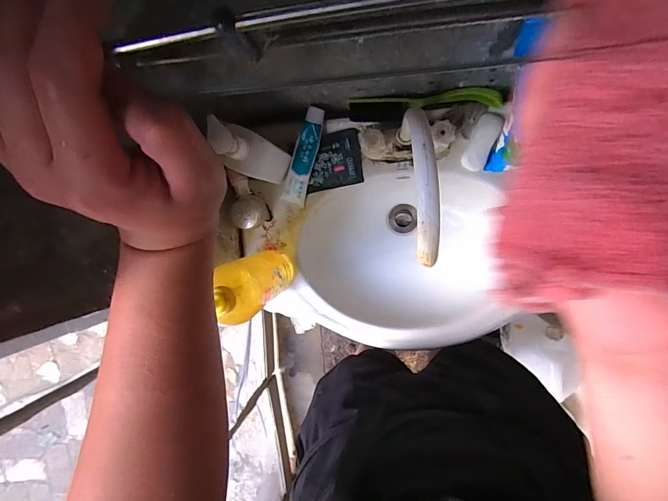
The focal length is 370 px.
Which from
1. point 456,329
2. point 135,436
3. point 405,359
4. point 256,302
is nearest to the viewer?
point 135,436

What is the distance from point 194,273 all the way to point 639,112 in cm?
23.6

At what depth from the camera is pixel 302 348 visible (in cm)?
141.8

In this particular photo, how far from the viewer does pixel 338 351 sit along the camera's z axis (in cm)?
140.2

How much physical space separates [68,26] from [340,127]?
0.511 meters

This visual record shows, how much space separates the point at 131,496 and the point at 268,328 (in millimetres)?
1139

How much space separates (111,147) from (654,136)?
21.3cm

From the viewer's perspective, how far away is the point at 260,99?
1.822ft

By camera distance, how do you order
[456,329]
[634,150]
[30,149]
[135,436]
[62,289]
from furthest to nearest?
[456,329] > [62,289] > [135,436] > [30,149] > [634,150]

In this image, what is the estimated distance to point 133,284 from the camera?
23.1 cm

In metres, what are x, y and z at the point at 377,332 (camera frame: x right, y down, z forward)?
(0.077, 0.147, 0.652)

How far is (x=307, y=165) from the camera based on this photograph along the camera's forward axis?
2.043 feet

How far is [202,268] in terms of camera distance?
0.241 metres

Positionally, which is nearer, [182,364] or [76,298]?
[182,364]

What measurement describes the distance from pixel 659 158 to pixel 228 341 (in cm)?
153.4

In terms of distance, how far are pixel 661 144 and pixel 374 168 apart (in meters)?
0.498

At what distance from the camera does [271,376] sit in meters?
1.354

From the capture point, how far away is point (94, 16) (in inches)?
5.34

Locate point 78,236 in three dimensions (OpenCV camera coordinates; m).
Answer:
(-0.231, -0.013, 0.330)

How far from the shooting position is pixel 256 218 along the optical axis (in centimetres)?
62.4

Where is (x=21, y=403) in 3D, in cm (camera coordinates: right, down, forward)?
(-36.2, 17.8, 42.4)

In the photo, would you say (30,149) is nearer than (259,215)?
Yes

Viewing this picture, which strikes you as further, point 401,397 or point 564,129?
point 401,397
